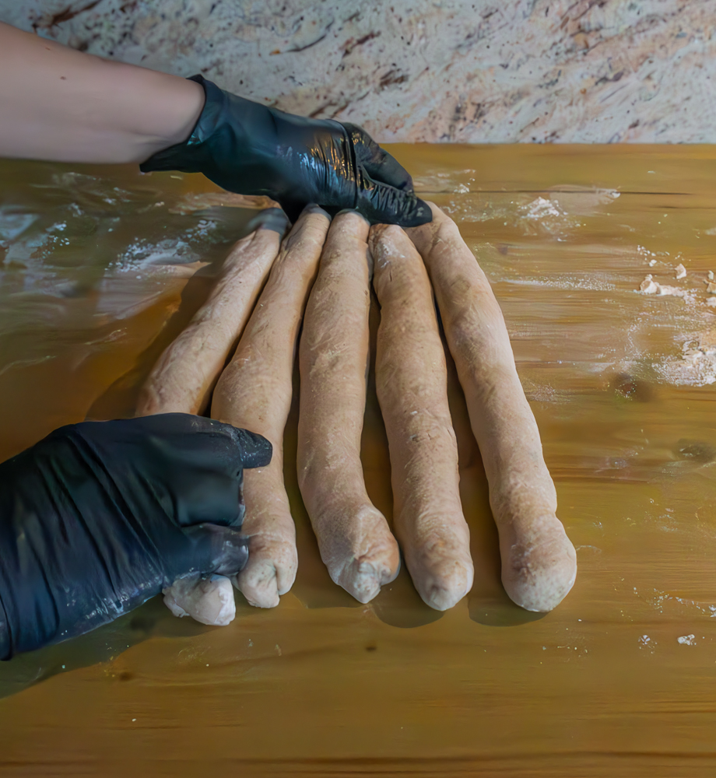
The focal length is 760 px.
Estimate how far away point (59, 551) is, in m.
0.34
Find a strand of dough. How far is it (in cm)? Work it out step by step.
Position in the image: (201, 373)
Opposite edges: (180, 613), (264, 212)
Size in the image = sqrt((264 - 180)^2 + (613 - 212)^2) = 410 px
Real size: about 24.8 cm
Distance = focal length * real size / size in the image = 760 * 24.8 / 410 = 46.0 cm
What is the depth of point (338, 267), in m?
0.51
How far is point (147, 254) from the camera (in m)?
0.56
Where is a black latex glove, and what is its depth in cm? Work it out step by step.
Position in the image: (294, 162)
Opposite edges: (149, 157), (427, 206)
Size in the image = sqrt((427 - 149)^2 + (206 - 157)^2) = 282 px
Real size: about 20.9 cm
Distance = focal length * real size / size in the image = 760 * 20.9 / 282 = 56.3 cm
